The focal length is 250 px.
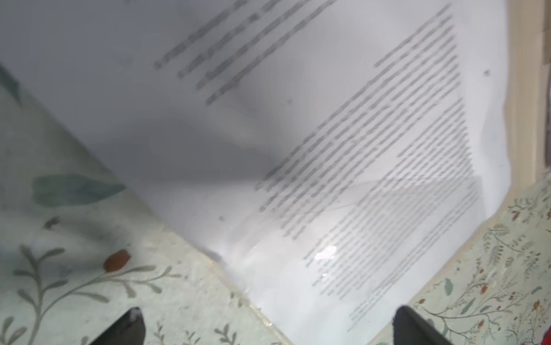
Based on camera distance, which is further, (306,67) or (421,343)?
(306,67)

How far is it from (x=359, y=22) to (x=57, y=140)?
132mm

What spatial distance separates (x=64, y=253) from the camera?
0.097m

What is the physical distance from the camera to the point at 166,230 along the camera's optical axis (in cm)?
11.2

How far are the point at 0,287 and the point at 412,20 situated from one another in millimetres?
209

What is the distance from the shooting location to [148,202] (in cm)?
10.5

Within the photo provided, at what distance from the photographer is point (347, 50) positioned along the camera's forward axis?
12.1 cm

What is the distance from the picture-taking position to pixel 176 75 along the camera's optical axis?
96mm

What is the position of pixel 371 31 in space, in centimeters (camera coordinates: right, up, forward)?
(4.6, 6.2, 12.3)

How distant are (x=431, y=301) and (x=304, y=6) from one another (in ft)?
0.833

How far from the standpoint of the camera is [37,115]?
3.24 inches

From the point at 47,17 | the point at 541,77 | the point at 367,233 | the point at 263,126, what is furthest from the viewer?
the point at 541,77

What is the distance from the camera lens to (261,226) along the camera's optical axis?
5.14 inches

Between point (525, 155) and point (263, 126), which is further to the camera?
point (525, 155)

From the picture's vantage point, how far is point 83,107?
0.284 feet

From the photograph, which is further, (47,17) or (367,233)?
(367,233)

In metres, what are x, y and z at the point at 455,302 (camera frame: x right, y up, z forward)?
(0.179, -0.122, 0.257)

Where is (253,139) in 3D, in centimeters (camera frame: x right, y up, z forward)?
(-1.0, 1.4, 11.5)

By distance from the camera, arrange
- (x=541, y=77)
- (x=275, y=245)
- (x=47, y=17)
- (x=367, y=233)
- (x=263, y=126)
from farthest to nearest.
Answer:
(x=541, y=77) → (x=367, y=233) → (x=275, y=245) → (x=263, y=126) → (x=47, y=17)

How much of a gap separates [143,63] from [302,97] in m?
0.067

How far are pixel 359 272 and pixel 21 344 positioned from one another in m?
0.177

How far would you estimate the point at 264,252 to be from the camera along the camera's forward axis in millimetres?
136
